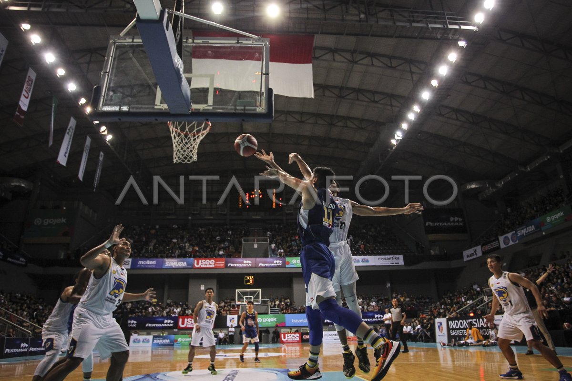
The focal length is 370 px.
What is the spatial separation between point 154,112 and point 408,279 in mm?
29109

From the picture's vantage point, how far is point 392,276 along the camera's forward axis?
31375 mm

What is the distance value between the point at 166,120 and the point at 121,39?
75.1 inches

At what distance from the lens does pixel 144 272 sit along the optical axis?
26.6 m

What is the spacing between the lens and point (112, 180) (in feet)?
109

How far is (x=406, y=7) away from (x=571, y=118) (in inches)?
479

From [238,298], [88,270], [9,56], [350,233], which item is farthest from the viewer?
[350,233]

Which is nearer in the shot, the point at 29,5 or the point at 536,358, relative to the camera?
the point at 536,358

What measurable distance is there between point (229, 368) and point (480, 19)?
14963mm

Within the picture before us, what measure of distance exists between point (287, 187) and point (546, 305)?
87.8 feet

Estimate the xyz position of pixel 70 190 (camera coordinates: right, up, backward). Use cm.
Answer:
(-1892, -2, -3206)

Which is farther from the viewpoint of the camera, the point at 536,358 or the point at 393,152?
the point at 393,152

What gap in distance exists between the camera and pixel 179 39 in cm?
646

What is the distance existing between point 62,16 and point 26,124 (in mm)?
10259

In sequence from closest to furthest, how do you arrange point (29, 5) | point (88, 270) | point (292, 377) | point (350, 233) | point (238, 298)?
point (292, 377) → point (88, 270) → point (29, 5) → point (238, 298) → point (350, 233)

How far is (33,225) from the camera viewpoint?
28.3 m

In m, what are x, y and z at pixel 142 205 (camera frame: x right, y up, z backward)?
(-14.13, -1.48, -36.06)

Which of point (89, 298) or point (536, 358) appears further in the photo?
point (536, 358)

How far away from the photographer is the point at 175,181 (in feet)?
119

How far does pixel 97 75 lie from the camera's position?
64.8ft

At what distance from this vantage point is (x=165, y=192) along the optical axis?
3622cm

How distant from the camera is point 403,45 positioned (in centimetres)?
1786

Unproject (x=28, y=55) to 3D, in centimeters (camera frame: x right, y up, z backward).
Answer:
(-1172, 612, -1662)
